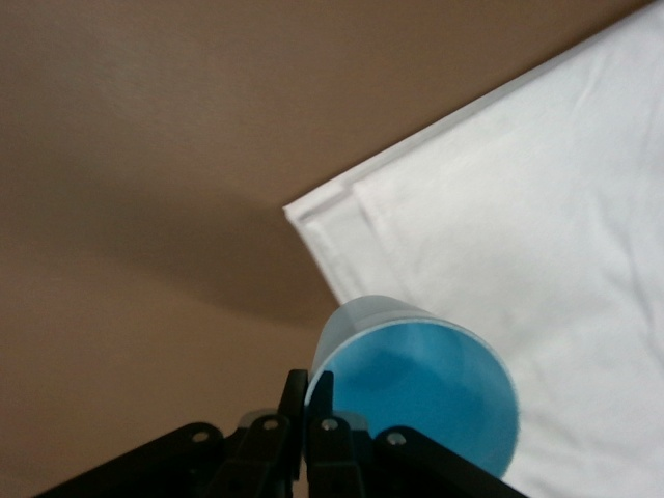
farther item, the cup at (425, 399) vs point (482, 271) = point (482, 271)
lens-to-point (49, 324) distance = 28 cm
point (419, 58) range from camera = 25 cm
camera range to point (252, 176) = 27 cm
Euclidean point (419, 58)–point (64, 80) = 22 cm
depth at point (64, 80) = 25 cm
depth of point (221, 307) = 29 cm
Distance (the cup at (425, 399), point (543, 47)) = 23 cm
